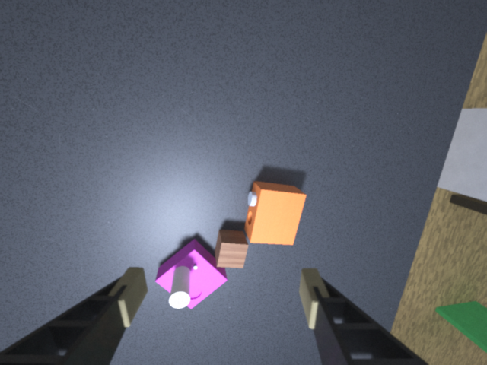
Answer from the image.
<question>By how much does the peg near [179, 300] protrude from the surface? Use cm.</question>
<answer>5 cm.</answer>
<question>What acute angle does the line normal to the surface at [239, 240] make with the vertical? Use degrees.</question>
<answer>88 deg.</answer>
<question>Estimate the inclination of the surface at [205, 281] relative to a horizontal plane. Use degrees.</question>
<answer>0 deg.</answer>
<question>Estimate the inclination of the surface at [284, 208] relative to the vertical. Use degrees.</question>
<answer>90 deg.</answer>
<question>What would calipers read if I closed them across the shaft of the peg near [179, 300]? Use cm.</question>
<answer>3 cm.</answer>
